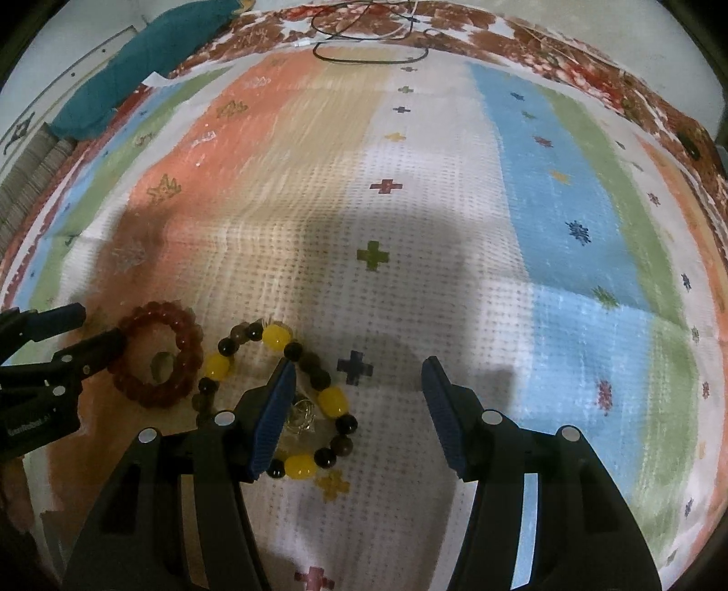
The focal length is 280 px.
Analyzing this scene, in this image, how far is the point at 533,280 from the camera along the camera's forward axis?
13.1cm

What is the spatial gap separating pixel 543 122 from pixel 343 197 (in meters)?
0.253

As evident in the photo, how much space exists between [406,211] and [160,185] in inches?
8.36

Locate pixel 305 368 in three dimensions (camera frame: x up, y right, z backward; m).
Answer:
(-0.032, -0.027, -0.124)

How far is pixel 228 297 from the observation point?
0.461 ft

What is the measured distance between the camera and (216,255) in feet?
0.497

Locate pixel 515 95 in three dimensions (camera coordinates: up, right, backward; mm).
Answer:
(252, 189, -242)

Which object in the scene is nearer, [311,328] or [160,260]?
[311,328]

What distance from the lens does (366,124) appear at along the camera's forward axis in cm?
20.0

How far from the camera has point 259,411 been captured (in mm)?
79

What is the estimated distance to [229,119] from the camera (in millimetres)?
221

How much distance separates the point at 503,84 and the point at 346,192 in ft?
1.011

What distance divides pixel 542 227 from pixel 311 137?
0.184 metres

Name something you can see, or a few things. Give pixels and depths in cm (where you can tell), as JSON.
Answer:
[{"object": "teal cloth", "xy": [150, 59]}, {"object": "black cable", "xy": [368, 50]}, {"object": "striped bedspread", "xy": [455, 227], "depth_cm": 15.0}, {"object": "clear glittery charm", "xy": [300, 416]}]

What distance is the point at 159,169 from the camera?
196 millimetres

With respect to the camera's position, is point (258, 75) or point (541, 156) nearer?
point (541, 156)

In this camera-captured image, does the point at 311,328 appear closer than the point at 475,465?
No

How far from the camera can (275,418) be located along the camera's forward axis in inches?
3.39
